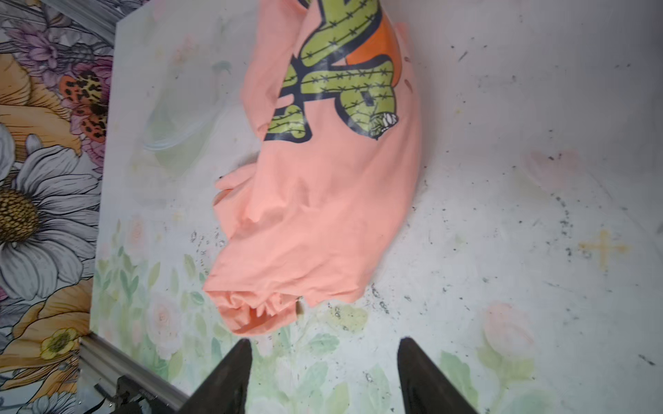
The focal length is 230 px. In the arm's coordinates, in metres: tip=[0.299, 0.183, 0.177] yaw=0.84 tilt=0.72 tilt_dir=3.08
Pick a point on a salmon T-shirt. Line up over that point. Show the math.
Salmon T-shirt: at (311, 209)
Spot straight below the gripper: (399, 280)
Offset right in the picture ≈ -0.080 m
Offset up in the picture ≈ 0.070 m
Picture right, in the arm's axes = (cos(yaw), sin(yaw)) = (cos(0.84), sin(0.84)) = (0.667, 0.745)
Picture up, in the arm's axes = (-sin(yaw), cos(yaw)) = (-0.745, 0.667)
Move = offset right × picture right + offset up × picture up = -0.080 × (0.667, 0.745) + 0.070 × (-0.745, 0.667) = (-0.106, -0.013) m
Goal = tip + move = (0.299, 0.183) + (-0.106, -0.013) = (0.193, 0.170) m
Distance to move = √((-0.106)² + (-0.013)²) = 0.107 m
Lined up already (within 0.02 m)? 0.107 ≥ 0.02, so no
